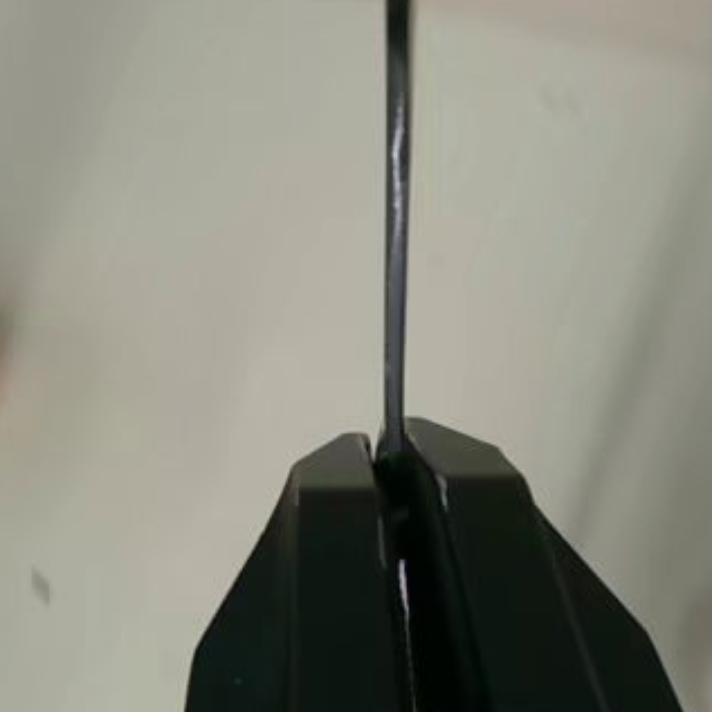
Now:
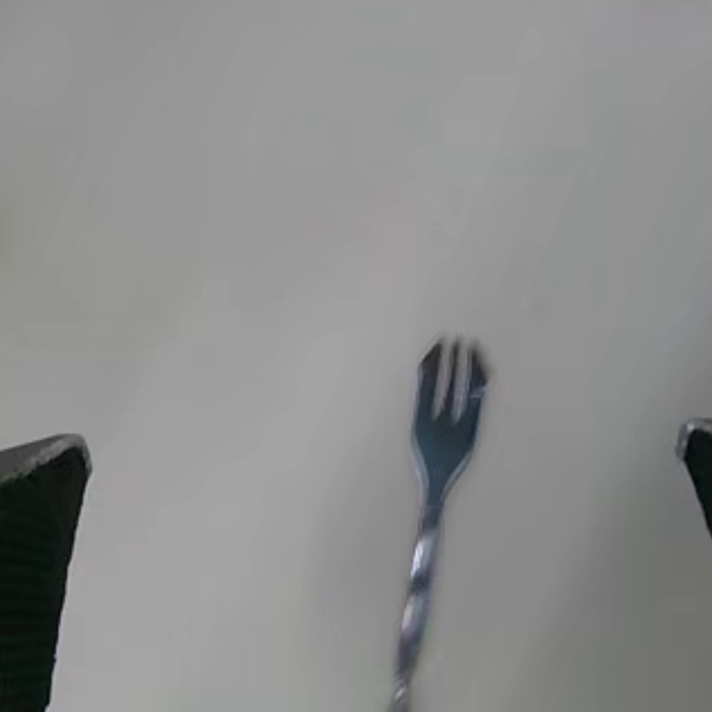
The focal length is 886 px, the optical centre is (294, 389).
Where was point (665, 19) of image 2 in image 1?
[553, 124]
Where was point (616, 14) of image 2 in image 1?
[518, 125]
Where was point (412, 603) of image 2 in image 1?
hidden
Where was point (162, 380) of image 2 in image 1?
[236, 434]
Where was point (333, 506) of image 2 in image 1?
hidden
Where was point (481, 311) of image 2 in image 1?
[455, 350]
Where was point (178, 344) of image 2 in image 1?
[243, 406]
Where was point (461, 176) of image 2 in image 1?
[426, 256]
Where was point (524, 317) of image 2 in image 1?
[486, 351]
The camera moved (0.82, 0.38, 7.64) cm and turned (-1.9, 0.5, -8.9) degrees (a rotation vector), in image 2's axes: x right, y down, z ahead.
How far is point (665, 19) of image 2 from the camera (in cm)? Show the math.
In image 1: (553, 124)
Lens distortion: small
Without the rotation = (553, 124) rotated by (1.9, -0.5, 8.9) degrees = (588, 136)
Parallax in y = 136 - 19 = 117 px
Pixels from centre = 136 - 389 = -253 px
Depth = (focal length * move down - pixels from centre * move ahead) / parallax = (886 * 0.38 - (-253) * 7.64) / 117 = (336.68 - (-1932.92)) / 117 = 2269.6 / 117 = 19.4 cm
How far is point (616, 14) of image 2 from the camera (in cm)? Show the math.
In image 1: (518, 125)
Lens distortion: small
Without the rotation = (518, 125) rotated by (1.9, -0.5, 8.9) degrees = (553, 131)
Parallax in y = 131 - 14 = 117 px
Pixels from centre = 131 - 389 = -258 px
Depth = (focal length * move down - pixels from centre * move ahead) / parallax = (886 * 0.38 - (-258) * 7.64) / 117 = (336.68 - (-1971.12)) / 117 = 2307.8 / 117 = 19.7 cm
